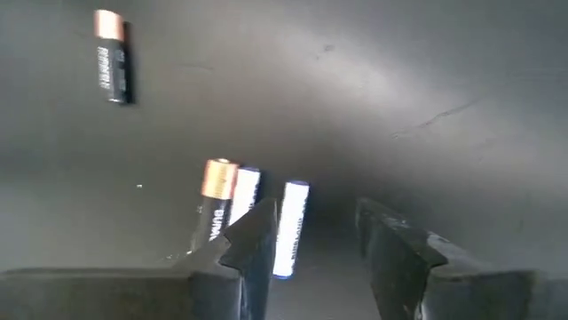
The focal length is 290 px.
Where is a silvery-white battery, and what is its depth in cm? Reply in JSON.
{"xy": [296, 189], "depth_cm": 12.4}
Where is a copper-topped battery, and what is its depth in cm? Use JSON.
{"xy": [222, 170], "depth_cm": 12.1}
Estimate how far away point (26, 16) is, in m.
0.15
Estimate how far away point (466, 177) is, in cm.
12.1
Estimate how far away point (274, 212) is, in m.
0.10
